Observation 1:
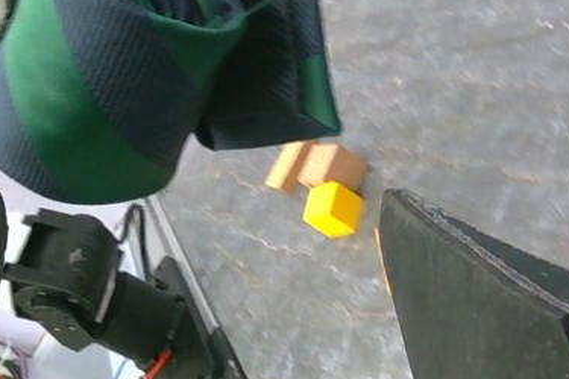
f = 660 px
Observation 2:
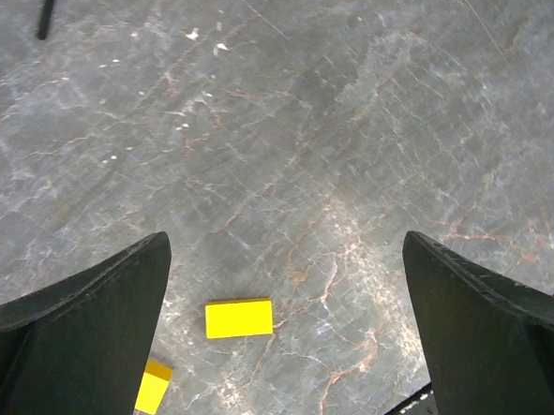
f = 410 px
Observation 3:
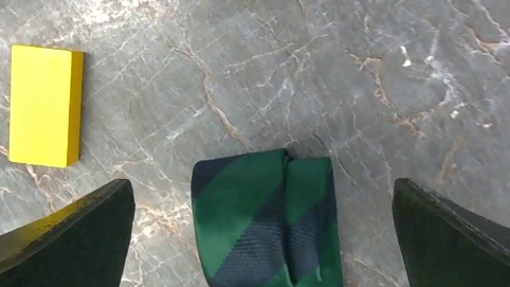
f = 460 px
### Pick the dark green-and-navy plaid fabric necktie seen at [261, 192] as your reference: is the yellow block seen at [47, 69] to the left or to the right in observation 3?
left

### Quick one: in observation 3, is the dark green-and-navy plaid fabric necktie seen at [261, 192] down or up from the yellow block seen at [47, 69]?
down

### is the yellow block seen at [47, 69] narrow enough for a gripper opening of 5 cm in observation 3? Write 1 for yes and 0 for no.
1

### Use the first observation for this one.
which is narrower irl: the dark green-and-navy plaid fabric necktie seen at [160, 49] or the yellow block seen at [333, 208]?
yellow block

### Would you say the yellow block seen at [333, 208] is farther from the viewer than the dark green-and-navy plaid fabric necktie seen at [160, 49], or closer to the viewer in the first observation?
farther

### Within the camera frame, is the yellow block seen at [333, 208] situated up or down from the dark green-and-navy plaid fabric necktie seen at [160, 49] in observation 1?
down

